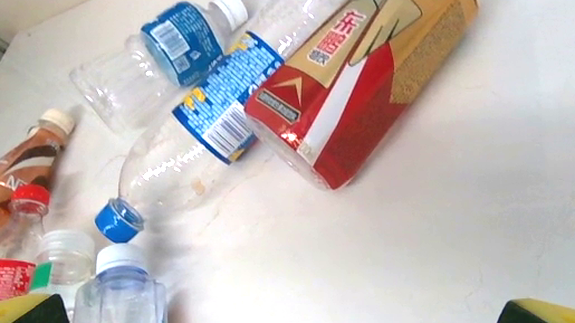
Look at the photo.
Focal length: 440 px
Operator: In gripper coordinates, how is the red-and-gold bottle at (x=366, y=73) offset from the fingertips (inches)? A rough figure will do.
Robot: right 2in, up 0in, forward 6in
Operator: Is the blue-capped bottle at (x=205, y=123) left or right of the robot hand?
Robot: left
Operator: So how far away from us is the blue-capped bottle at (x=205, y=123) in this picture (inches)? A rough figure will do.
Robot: approx. 11in
